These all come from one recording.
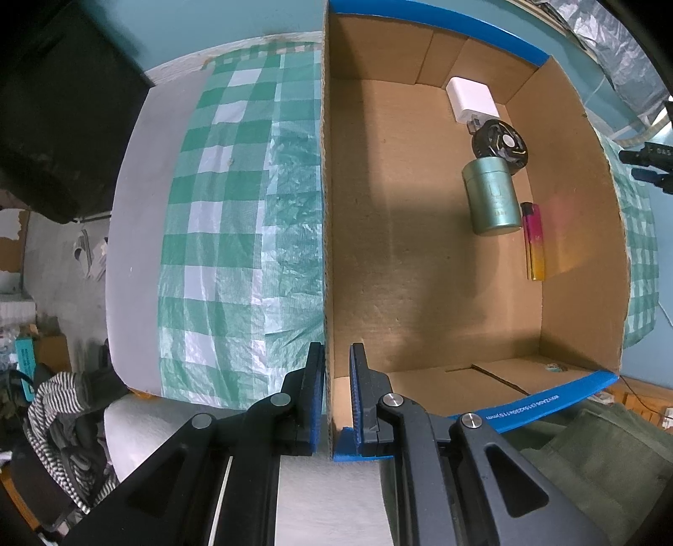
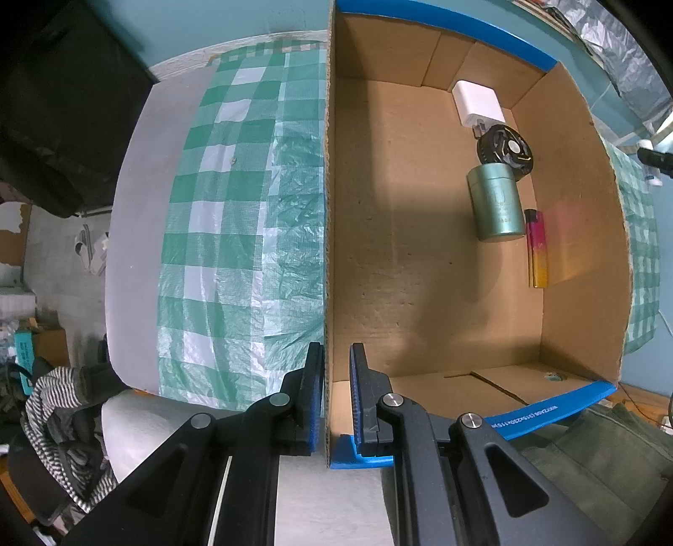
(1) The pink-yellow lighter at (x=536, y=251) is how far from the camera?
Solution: ~8 inches.
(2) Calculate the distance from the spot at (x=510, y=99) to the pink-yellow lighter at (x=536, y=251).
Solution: ~7 inches.
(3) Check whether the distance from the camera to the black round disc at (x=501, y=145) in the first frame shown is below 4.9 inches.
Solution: No.
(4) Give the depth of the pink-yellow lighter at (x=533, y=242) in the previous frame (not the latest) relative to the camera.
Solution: ~8 inches.
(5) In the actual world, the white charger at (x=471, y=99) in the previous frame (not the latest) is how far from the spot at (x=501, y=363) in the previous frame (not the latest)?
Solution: ~10 inches.
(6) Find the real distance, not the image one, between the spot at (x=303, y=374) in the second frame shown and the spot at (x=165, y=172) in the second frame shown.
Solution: ~10 inches.
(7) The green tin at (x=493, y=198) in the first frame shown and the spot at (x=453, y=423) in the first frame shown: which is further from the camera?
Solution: The green tin at (x=493, y=198) in the first frame shown.
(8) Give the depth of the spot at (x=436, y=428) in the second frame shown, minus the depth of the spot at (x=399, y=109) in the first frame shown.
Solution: -6 inches.
